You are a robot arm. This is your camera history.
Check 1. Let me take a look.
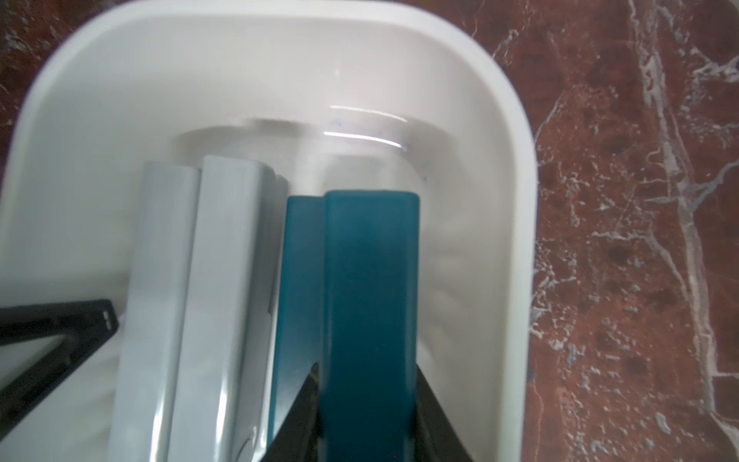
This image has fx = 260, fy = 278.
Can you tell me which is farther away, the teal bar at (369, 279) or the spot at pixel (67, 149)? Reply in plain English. The spot at pixel (67, 149), by depth.
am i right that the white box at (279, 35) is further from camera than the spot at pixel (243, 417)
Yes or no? no
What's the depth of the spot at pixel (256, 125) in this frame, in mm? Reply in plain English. Roughly 143 mm from the viewpoint.
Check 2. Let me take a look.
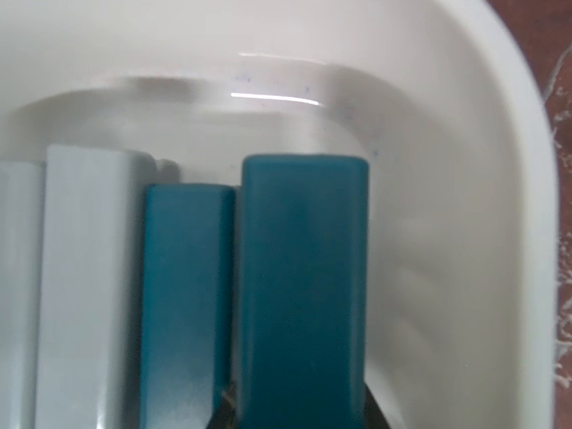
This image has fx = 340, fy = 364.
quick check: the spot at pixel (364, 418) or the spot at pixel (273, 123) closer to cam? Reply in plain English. The spot at pixel (364, 418), by the look of it.
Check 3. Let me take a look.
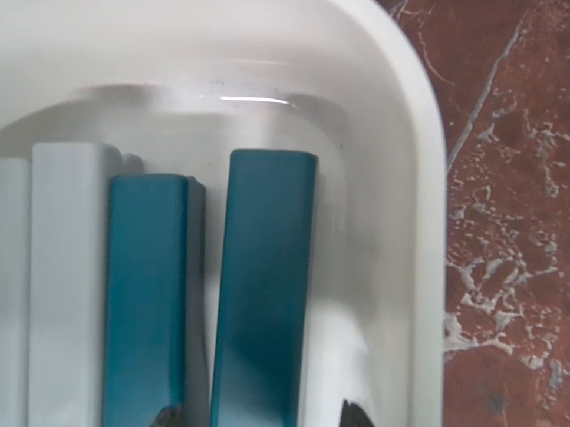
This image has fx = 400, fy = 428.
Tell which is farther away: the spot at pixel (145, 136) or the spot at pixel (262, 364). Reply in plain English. The spot at pixel (145, 136) is the more distant one.
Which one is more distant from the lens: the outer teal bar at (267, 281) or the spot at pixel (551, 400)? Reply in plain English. Farther: the spot at pixel (551, 400)
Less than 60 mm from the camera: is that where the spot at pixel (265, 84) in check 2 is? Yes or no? no
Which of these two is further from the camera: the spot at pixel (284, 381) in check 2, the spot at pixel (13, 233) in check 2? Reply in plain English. That's the spot at pixel (13, 233) in check 2.
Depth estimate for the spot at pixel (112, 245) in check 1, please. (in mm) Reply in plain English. That's 114 mm.
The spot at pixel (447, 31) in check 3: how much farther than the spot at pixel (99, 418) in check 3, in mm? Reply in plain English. 35 mm farther.
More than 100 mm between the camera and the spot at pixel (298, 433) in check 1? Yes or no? no
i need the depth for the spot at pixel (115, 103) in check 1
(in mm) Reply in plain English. Around 102 mm.
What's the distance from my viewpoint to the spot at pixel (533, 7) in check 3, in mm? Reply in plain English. Estimated at 162 mm.
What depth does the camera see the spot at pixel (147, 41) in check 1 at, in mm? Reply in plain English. Somewhere near 93 mm.
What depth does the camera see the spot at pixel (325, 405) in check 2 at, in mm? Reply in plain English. 70 mm, roughly.
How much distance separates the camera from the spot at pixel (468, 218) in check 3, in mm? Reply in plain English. Around 160 mm.
